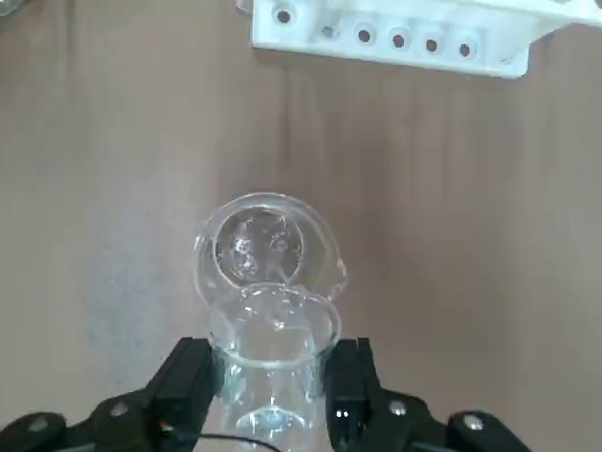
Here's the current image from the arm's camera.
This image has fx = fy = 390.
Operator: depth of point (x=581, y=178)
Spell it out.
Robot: thirteen inches
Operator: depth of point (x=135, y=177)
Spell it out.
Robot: eleven inches
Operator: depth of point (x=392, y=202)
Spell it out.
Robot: twelve inches
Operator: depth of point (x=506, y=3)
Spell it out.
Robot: nine inches
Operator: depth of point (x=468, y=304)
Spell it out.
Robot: thirteen inches
